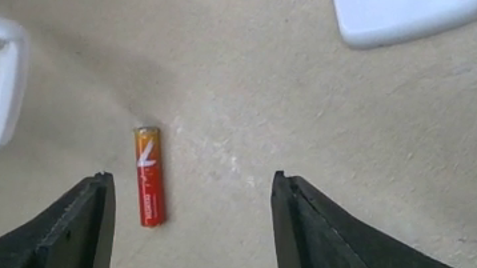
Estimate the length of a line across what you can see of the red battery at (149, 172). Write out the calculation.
Real span ~ 4.3 cm
Edge pixels: (146, 126), (153, 226)
Span in the image = sqrt((153 - 146)**2 + (226 - 126)**2) = 100 px
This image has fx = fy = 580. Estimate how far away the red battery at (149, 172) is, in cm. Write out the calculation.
Depth = focal length * real span / span in the image = 580 * 4.3 / 100 = 24.9 cm
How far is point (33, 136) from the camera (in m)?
0.297
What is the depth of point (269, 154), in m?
0.231
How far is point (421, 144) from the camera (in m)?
0.201
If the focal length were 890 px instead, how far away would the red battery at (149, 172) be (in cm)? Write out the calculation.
Depth = focal length * real span / span in the image = 890 * 4.3 / 100 = 38.3 cm
